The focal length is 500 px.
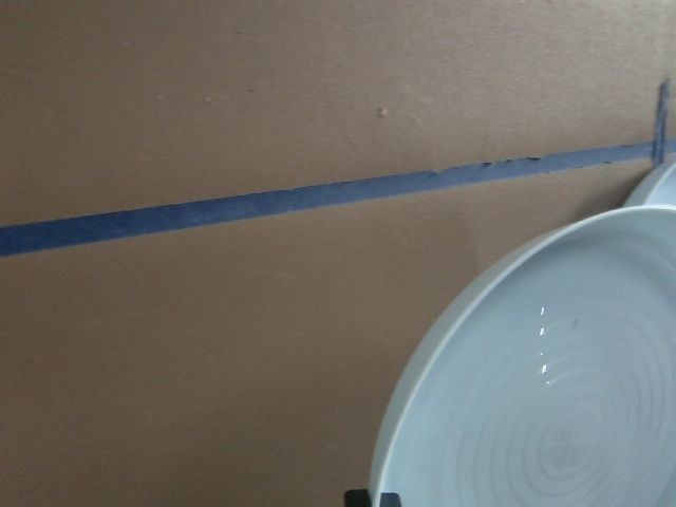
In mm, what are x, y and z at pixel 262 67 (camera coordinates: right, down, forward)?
(-28, -73, 185)

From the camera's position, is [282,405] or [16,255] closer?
[16,255]

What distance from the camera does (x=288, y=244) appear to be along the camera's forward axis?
7.86 inches

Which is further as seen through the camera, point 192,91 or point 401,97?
point 401,97

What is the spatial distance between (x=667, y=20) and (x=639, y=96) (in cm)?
4.3

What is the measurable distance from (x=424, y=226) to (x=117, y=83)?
13.4cm

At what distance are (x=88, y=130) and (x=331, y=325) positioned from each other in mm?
117

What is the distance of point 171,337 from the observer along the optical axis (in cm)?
18.8

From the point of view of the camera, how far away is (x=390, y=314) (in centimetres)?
22.4

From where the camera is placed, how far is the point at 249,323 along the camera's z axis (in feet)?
0.65

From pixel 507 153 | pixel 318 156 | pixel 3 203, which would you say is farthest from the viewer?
pixel 507 153

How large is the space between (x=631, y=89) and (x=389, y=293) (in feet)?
0.56

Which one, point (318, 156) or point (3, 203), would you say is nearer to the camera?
point (3, 203)

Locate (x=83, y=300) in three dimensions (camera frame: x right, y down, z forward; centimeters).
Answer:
(-8.9, 1.3, 17.4)

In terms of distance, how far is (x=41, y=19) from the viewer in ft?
0.51

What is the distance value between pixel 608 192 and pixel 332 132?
0.536 ft

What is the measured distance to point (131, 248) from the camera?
178 millimetres

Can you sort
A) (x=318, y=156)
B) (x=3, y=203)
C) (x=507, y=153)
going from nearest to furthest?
(x=3, y=203) < (x=318, y=156) < (x=507, y=153)

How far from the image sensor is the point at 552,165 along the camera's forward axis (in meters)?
0.25

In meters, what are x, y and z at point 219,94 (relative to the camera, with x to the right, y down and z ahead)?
(-0.043, -0.061, 0.180)

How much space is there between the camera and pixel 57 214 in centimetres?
16.7

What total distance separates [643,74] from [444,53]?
0.413 feet

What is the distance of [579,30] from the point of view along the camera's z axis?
0.793 ft
